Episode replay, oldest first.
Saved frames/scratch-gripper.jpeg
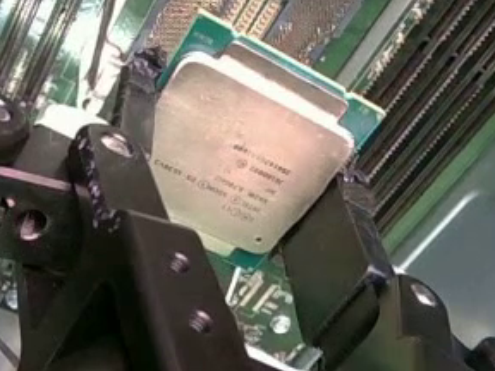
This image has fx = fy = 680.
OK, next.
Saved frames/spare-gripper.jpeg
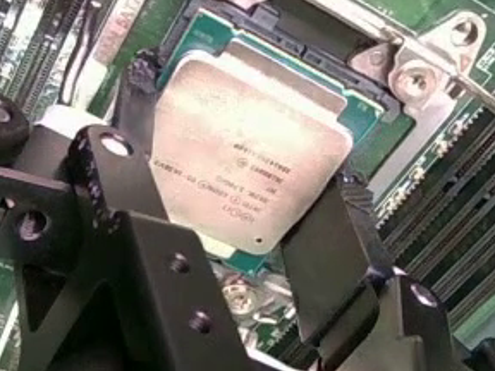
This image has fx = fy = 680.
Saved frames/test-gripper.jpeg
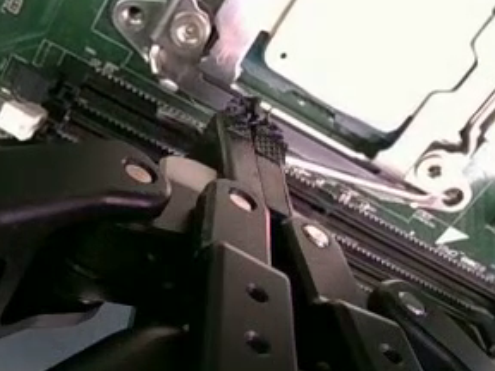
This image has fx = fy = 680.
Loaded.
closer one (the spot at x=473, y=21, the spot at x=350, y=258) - the spot at x=473, y=21
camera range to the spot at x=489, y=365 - 112 mm
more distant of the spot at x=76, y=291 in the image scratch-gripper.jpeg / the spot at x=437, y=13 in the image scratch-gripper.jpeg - the spot at x=437, y=13 in the image scratch-gripper.jpeg
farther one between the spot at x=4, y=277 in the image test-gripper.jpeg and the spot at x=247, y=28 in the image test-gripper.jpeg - the spot at x=247, y=28 in the image test-gripper.jpeg
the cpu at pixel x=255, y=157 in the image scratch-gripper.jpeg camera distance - 147 mm
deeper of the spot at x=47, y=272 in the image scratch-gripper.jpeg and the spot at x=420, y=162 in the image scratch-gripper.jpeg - the spot at x=420, y=162 in the image scratch-gripper.jpeg
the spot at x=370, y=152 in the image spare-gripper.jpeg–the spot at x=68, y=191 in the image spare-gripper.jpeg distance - 78 mm
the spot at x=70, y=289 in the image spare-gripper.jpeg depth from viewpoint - 99 mm
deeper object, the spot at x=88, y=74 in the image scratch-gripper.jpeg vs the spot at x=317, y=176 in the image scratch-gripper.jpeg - the spot at x=88, y=74 in the image scratch-gripper.jpeg
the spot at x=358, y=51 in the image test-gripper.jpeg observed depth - 154 mm
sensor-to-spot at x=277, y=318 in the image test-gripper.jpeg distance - 91 mm
